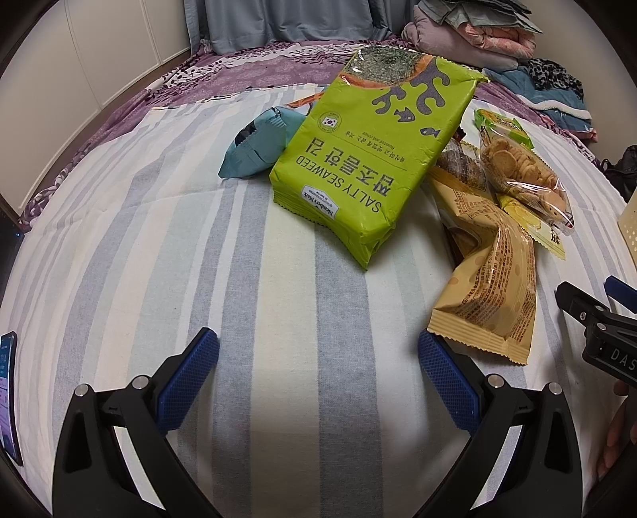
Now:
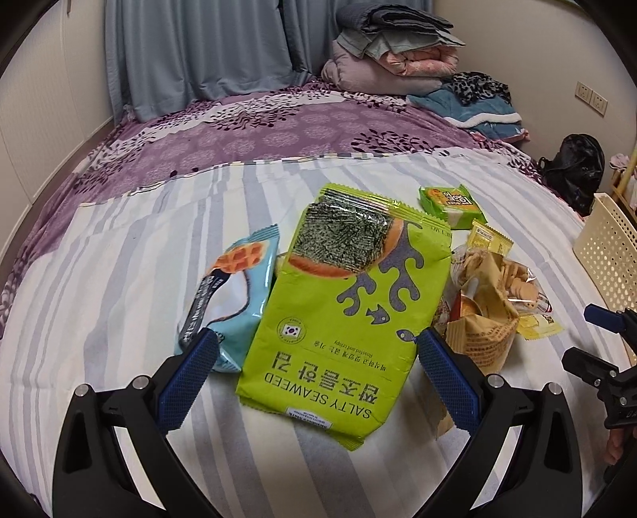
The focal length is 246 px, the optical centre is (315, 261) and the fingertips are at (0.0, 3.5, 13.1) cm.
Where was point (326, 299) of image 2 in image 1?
[363, 101]
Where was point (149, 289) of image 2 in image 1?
[211, 137]
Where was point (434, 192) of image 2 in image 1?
[486, 112]
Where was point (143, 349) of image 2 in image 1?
[191, 172]
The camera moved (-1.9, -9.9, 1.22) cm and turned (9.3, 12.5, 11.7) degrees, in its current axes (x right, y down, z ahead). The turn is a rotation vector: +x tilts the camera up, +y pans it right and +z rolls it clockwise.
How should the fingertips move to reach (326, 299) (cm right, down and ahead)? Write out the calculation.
Same point in image 1: (363, 101)
Lens distortion: too large to triangulate
Depth by eye ≈ 12.3 cm
Right of the camera = (x - centre x) × depth / focal length = (326 - 315) × 12.3 / 246 = 0.6 cm
Down from the camera = (y - centre y) × depth / focal length = (299 - 261) × 12.3 / 246 = 1.9 cm
From the fingertips = (right, down, depth) - fingertips = (0.6, 1.9, 12.3) - (0.0, 3.5, 13.1) = (0.6, -1.6, -0.8) cm
Between the fingers? maybe
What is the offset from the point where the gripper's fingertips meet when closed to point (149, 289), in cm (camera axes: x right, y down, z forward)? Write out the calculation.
Same point in image 1: (211, 137)
Lens distortion: too large to triangulate
Depth by eye ≈ 20.2 cm
Right of the camera ≈ -16.6 cm
Down from the camera ≈ 2.9 cm
From the fingertips = (right, down, depth) - fingertips = (-16.6, 2.9, 20.2) - (0.0, 3.5, 13.1) = (-16.6, -0.6, 7.1) cm
Between the fingers? no
